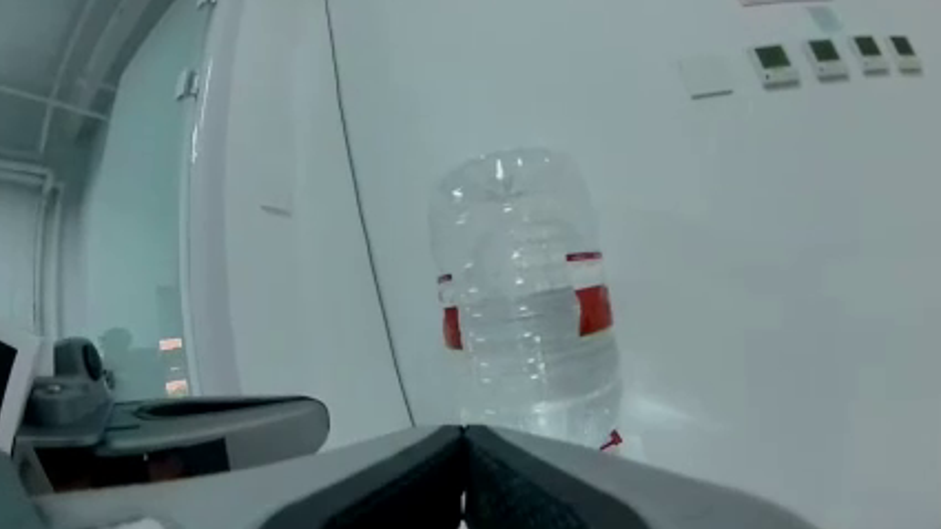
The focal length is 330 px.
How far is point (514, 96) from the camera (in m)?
0.667
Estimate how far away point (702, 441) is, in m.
0.497
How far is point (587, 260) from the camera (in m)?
0.419
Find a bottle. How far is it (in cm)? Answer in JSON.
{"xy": [512, 215], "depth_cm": 42.3}
